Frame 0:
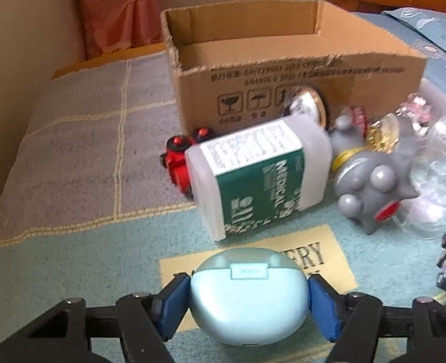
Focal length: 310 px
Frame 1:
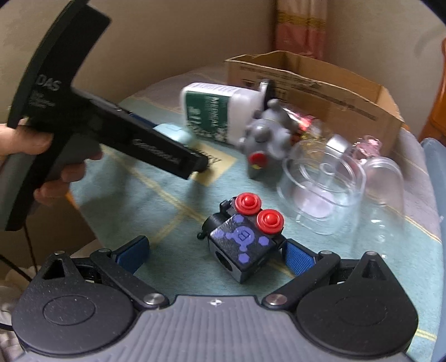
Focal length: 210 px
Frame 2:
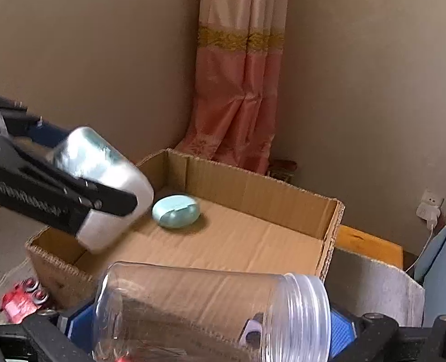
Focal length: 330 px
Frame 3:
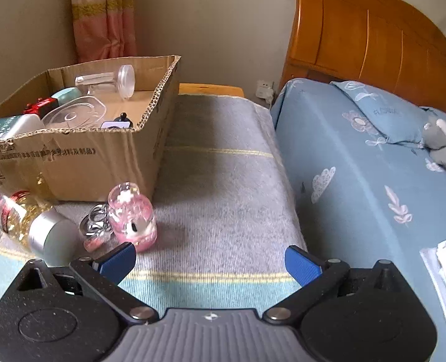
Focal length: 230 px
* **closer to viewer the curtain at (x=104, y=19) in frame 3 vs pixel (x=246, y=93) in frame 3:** the curtain at (x=104, y=19) in frame 3
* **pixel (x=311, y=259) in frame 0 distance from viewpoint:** 192 mm
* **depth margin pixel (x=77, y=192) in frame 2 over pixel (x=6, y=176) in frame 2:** 39 mm
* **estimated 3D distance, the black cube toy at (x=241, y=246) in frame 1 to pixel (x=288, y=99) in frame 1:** 214 mm
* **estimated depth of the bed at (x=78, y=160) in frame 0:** 271 mm
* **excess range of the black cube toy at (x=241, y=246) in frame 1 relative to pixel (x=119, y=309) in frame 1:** 60 mm
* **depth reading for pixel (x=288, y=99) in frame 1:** 240 mm
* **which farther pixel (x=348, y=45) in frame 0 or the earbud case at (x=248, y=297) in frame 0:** pixel (x=348, y=45) in frame 0
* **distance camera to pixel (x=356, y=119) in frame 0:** 228 mm
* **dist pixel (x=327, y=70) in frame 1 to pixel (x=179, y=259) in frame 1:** 471 mm
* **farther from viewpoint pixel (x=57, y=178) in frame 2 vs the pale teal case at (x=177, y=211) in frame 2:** the pale teal case at (x=177, y=211) in frame 2
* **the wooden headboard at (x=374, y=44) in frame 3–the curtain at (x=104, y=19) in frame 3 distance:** 1165 mm
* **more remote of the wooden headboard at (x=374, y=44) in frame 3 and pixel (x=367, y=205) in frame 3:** the wooden headboard at (x=374, y=44) in frame 3
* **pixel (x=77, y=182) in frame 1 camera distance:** 198 mm
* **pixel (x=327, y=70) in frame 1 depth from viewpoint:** 356 mm
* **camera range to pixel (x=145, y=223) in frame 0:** 220 mm
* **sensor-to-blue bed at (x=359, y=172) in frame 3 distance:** 472 mm
